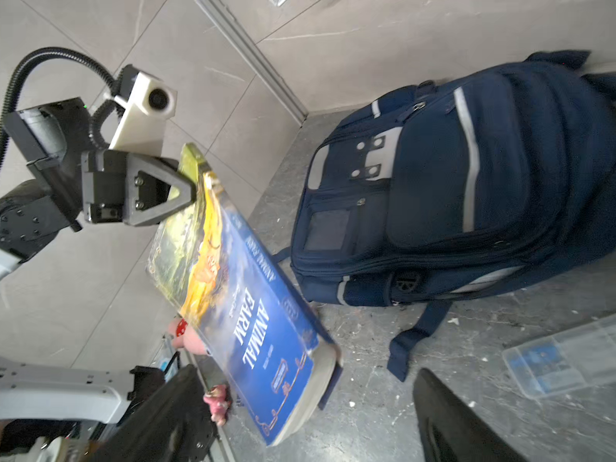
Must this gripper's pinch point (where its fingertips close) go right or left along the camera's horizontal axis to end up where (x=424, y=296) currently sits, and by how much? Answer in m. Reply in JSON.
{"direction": "right", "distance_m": 0.143}

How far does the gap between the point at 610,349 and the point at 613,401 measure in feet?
0.128

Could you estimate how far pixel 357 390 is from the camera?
0.353 metres

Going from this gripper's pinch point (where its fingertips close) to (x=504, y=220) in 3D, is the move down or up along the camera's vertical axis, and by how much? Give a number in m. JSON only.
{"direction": "up", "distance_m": 0.060}

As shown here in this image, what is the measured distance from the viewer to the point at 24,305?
59.1 cm

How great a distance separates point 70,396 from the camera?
400 mm

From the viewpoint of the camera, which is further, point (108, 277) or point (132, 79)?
point (108, 277)

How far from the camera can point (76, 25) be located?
0.558m

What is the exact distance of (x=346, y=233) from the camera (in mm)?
417

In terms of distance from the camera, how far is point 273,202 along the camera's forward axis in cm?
73.7

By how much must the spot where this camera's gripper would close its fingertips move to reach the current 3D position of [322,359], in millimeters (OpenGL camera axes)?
(9, -19, -54)

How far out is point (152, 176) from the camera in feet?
0.829

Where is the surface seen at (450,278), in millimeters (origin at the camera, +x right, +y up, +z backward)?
(160, -51, -292)

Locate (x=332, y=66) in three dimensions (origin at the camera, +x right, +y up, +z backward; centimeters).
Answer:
(5.9, 38.2, -64.0)

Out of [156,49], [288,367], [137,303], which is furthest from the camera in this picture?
[137,303]

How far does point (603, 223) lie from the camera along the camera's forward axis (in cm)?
22.8

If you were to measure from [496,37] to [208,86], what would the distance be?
663 mm

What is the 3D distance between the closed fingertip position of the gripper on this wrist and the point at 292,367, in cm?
7.6

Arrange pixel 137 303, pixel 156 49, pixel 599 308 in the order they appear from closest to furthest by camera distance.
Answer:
pixel 599 308 → pixel 156 49 → pixel 137 303

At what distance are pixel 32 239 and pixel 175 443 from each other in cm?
33.7

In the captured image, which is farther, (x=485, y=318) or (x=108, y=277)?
(x=108, y=277)

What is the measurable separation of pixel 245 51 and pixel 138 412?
34.44 inches

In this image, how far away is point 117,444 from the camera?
0.060 m

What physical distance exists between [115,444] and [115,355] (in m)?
0.865

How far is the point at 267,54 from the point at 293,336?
0.810 m

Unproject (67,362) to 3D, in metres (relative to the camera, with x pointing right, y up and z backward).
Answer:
(-0.611, -0.313, -0.660)
